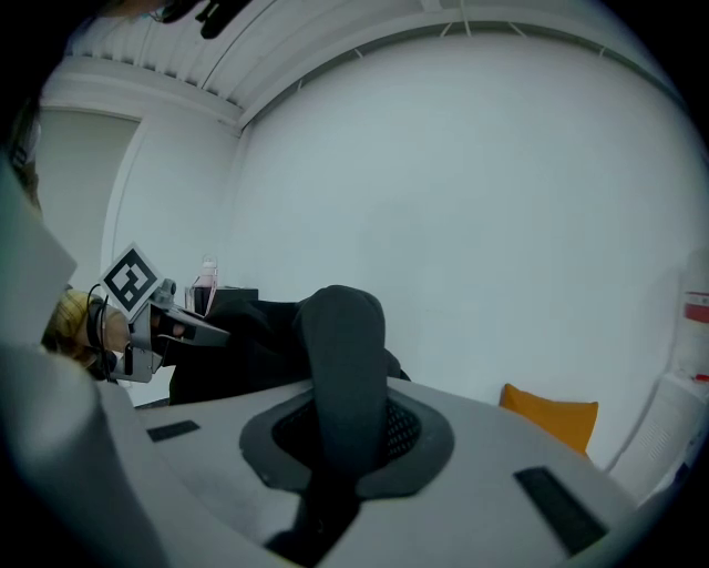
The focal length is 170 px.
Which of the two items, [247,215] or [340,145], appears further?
[247,215]

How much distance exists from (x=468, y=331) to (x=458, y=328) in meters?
0.032

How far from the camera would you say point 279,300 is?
877 millimetres

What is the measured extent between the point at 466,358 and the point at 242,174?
1998 mm

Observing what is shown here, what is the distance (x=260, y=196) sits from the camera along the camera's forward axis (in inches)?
38.93

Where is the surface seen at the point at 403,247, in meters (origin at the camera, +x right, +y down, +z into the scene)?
(0.168, -0.139, 0.551)

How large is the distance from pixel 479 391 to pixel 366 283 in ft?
1.799

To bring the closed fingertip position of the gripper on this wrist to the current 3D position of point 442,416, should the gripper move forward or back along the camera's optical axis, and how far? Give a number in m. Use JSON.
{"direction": "back", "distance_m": 0.051}

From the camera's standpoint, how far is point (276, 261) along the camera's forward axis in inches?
34.88

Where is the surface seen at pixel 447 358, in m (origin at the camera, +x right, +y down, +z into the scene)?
(0.302, 0.230, 0.485)

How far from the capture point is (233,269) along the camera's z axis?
117.3cm

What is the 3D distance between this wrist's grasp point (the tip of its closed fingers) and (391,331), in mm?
501

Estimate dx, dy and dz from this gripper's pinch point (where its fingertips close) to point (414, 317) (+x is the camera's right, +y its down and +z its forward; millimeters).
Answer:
(208, 45, 432)

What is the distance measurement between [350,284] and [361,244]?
0.161 meters

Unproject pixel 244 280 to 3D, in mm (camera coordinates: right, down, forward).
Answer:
(-797, -61, 1083)

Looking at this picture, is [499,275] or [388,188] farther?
[388,188]

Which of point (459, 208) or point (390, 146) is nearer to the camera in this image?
point (459, 208)

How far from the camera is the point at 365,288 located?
0.625 meters

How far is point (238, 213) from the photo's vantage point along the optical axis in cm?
114.7

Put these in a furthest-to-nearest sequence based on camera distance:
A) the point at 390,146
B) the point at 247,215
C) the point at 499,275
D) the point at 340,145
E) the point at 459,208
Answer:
the point at 247,215 → the point at 340,145 → the point at 390,146 → the point at 459,208 → the point at 499,275

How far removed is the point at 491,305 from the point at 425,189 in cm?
43.5

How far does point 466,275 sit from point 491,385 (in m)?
0.370

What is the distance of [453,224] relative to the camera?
18.44 inches

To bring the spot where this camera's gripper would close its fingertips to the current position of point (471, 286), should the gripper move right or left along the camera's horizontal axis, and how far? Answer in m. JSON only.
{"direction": "right", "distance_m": 0.361}

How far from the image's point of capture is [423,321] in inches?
20.64

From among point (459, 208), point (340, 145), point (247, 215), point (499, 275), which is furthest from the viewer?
point (247, 215)

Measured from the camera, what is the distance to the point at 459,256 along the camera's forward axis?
46.5cm
